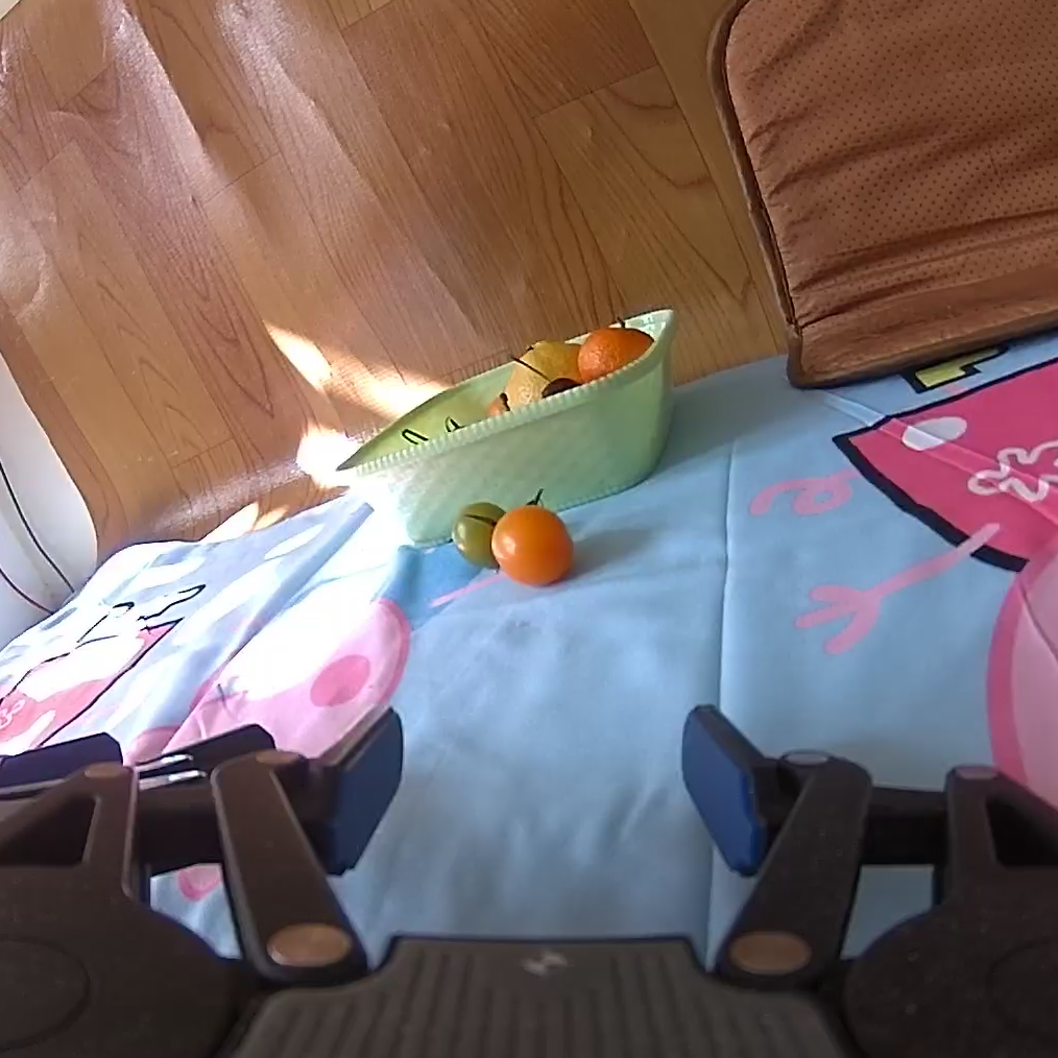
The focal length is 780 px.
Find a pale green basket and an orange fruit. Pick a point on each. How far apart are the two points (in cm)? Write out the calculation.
Pale green basket: at (588, 441), depth ≈ 33.9 cm
Orange fruit: at (531, 540), depth ≈ 28.9 cm
Offset across the image ≈ 5.0 cm
Depth offset = 33.9 - 28.9 = 5.0 cm
Distance = √(offset across the image² + depth offset²) = √(5.0² + 5.0²) = 7.1 cm
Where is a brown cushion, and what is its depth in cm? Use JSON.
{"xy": [988, 136], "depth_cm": 38.1}
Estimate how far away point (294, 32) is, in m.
0.447
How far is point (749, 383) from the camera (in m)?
0.434
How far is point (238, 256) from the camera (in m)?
0.559
